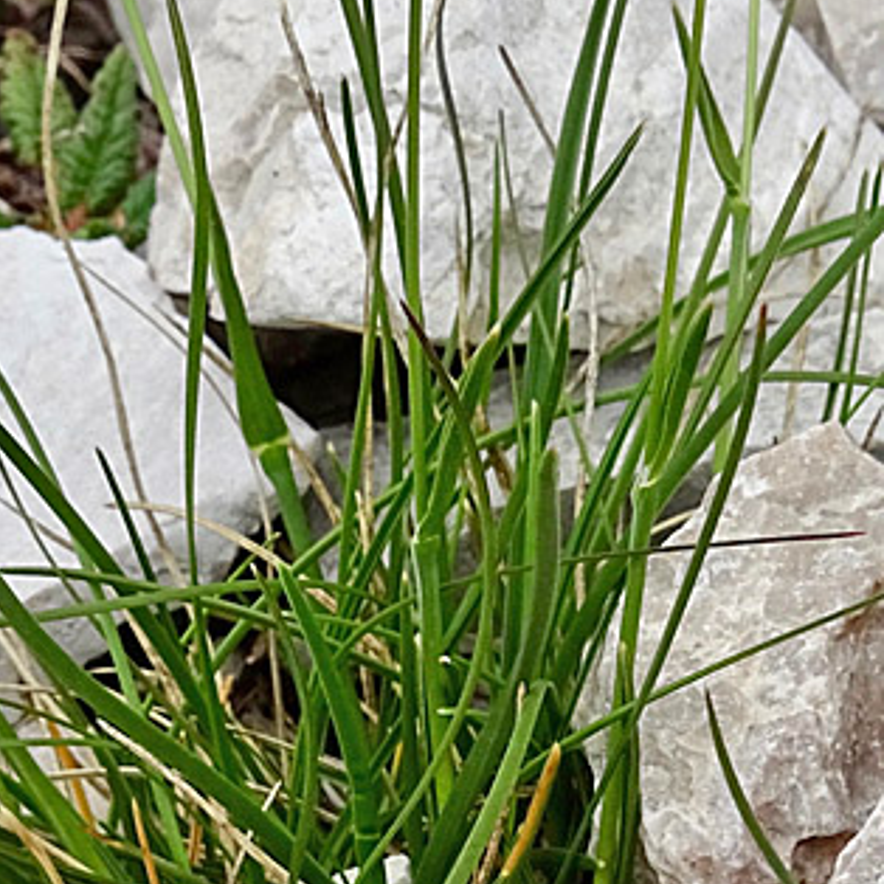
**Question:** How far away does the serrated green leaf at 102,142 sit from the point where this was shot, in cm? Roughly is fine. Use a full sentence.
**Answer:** The serrated green leaf at 102,142 sits 37 centimetres from the camera.

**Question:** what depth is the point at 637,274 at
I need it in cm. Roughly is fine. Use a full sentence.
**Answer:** From the lens, the point at 637,274 is about 32 centimetres away.

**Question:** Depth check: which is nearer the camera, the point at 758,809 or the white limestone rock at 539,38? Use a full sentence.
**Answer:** Of the white limestone rock at 539,38 and the point at 758,809, the one nearer the lens is the point at 758,809.

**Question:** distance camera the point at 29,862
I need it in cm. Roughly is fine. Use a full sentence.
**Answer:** The point at 29,862 has a depth from the camera of 26 centimetres.

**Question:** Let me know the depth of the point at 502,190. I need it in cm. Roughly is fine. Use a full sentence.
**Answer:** The range from the camera to the point at 502,190 is 32 centimetres.

